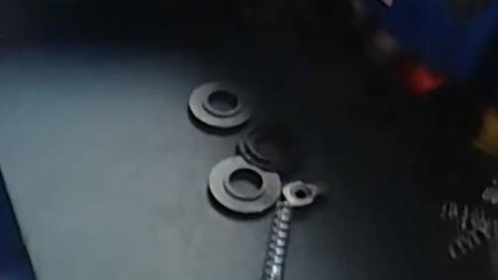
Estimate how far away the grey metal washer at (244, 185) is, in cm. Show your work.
Edges: (207, 185), (282, 185)
Actual size ≈ 4.6 cm
Size in pixels = 282 - 207 = 75 px
Focal length ≈ 660 px
Depth = focal length · actual size / size in pixels = 660 · 4.6 / 75 = 40.5 cm
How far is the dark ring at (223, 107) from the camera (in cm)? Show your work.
Edges: (187, 107), (252, 107)
Actual size ≈ 4.4 cm
Size in pixels = 252 - 187 = 65 px
Depth = focal length · actual size / size in pixels = 660 · 4.4 / 65 = 44.7 cm
